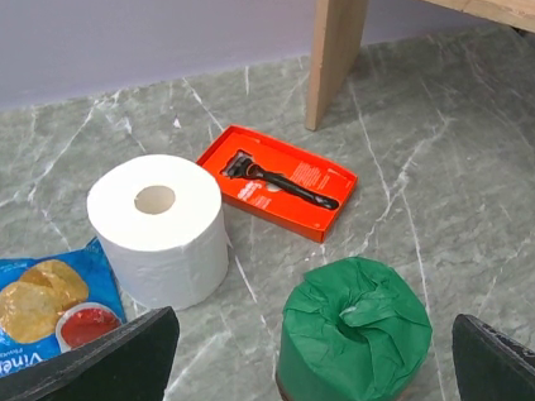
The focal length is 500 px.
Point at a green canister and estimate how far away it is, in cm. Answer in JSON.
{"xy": [353, 344], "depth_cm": 35.6}
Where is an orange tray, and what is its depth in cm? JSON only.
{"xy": [277, 182], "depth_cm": 56.9}
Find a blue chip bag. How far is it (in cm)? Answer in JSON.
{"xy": [18, 319], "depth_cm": 41.5}
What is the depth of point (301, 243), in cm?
54.3
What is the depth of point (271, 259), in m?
0.527
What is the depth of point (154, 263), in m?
0.413
